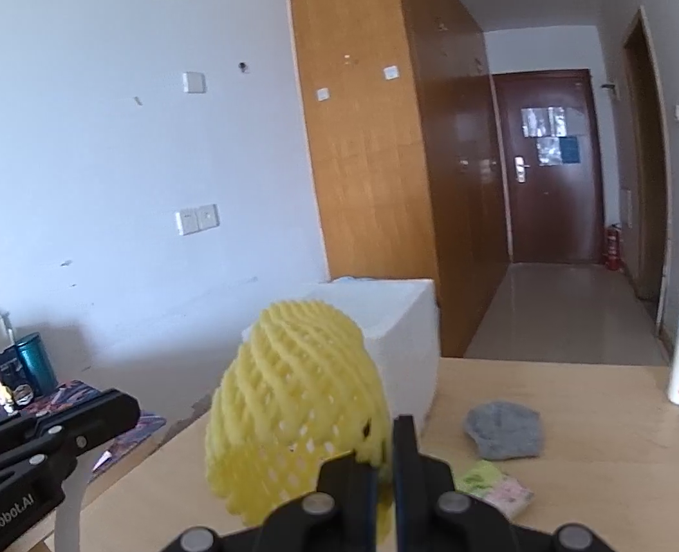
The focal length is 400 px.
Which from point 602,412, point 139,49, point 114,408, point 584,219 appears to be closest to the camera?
point 114,408

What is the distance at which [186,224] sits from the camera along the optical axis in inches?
51.35

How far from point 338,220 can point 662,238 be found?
2.320 m

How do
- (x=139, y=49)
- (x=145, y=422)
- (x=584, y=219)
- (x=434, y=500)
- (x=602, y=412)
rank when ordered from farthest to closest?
(x=584, y=219)
(x=139, y=49)
(x=145, y=422)
(x=602, y=412)
(x=434, y=500)

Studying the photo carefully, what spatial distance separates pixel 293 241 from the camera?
5.926 feet

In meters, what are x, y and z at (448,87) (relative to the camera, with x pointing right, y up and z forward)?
(0.592, 1.100, 2.030)

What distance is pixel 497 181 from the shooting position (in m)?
3.298

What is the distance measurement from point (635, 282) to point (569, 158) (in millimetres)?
1449

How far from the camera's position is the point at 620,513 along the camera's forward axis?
236 mm

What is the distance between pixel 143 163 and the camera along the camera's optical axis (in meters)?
1.146

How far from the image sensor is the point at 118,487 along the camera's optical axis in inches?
16.18

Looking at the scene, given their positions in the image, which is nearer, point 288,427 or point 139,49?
point 288,427

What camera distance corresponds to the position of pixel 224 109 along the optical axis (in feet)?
4.708

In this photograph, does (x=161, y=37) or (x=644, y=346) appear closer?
(x=161, y=37)

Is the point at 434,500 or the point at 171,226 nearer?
the point at 434,500

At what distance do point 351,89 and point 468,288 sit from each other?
4.312ft

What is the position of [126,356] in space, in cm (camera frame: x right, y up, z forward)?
(-66.8, -22.7, 108.0)

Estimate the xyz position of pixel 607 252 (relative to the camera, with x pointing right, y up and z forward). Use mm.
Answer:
(2586, 309, 3212)

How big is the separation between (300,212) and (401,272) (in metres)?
0.555

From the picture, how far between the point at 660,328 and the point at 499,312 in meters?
1.178

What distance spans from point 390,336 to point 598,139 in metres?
3.942

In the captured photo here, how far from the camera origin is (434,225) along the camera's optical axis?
67.52 inches

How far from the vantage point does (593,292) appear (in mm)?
2688
